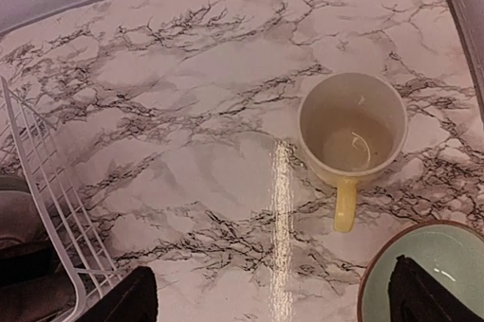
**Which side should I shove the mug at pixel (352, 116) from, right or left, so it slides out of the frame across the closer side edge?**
left

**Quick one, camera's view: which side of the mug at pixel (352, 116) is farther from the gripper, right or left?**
right

